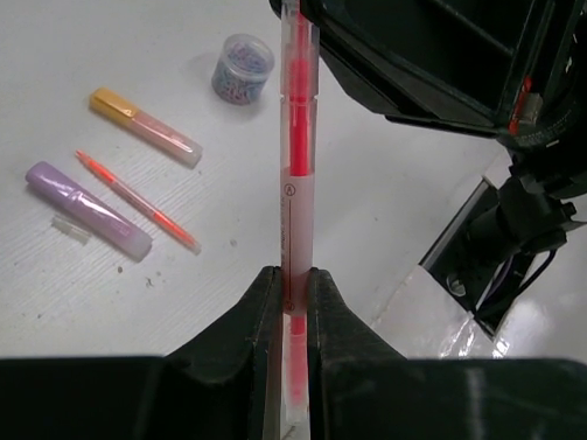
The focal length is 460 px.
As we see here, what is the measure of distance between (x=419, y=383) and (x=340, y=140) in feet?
1.81

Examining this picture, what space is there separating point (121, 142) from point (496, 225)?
0.42 metres

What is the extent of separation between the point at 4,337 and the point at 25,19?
32.1cm

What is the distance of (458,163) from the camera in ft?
2.10

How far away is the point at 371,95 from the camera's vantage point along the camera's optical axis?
157 millimetres

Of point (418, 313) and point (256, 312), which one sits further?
point (418, 313)

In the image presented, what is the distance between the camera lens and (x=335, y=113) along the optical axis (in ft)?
1.93

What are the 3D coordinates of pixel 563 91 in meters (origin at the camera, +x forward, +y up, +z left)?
(0.204, 0.059, -0.125)

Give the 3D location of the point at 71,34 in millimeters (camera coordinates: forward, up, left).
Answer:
(489, 194, 232)

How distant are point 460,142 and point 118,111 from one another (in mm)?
466

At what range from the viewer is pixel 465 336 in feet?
1.69

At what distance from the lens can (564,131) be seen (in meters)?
0.23

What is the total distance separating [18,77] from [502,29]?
0.45 metres

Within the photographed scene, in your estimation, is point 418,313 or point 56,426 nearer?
point 56,426

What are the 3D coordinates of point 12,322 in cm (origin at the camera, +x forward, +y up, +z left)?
(36.2, -8.0, 21.8)

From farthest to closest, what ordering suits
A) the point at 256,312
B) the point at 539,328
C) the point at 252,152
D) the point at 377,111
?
the point at 539,328, the point at 252,152, the point at 377,111, the point at 256,312

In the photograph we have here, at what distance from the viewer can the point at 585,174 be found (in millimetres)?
256

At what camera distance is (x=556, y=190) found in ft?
0.90

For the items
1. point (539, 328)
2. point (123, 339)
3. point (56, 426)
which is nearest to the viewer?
point (56, 426)

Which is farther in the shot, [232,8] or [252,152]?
[232,8]

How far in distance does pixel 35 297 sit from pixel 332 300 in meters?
0.34

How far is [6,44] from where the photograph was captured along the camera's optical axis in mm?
456

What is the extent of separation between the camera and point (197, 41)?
55.0cm
